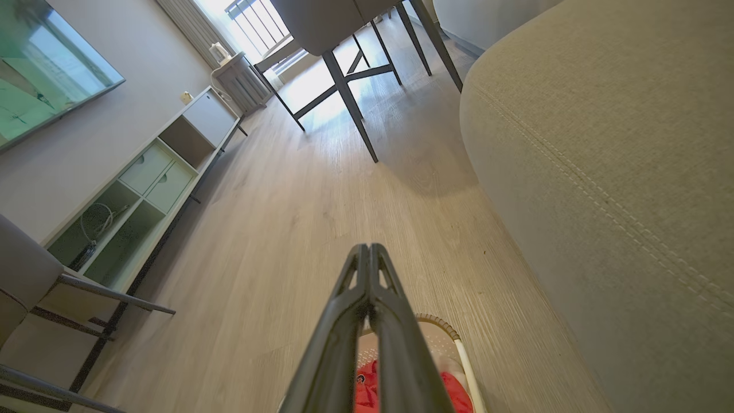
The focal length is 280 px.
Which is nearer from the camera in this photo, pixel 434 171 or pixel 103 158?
pixel 434 171

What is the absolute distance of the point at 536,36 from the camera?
1.171 ft

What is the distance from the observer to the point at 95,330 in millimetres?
1384

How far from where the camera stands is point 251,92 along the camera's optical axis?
131.55 inches

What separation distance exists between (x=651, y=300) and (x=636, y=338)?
0.139 feet

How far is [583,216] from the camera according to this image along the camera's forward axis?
240mm

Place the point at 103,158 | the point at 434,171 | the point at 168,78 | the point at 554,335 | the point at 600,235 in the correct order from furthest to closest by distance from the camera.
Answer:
1. the point at 168,78
2. the point at 103,158
3. the point at 434,171
4. the point at 554,335
5. the point at 600,235

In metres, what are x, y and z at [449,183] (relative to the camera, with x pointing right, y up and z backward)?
(0.239, 0.060, -0.802)

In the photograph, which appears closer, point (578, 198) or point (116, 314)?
point (578, 198)

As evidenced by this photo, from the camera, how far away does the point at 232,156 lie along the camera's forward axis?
2.569 metres

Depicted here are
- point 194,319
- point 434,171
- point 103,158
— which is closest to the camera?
point 434,171

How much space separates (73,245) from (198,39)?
2847mm

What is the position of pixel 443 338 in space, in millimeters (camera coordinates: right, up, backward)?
(112, -191, -404)

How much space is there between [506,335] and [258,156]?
78.22 inches

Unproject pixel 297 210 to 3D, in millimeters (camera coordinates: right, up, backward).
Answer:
(-290, -23, -1200)

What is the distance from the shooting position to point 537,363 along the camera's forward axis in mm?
436

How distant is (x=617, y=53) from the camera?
0.822 ft

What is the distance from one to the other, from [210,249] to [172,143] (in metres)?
1.203

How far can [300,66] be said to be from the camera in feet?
11.362

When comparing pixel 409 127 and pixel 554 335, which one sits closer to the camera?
pixel 554 335

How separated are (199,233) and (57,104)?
46.11 inches

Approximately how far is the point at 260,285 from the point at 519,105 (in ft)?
3.092

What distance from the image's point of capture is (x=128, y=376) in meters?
1.076
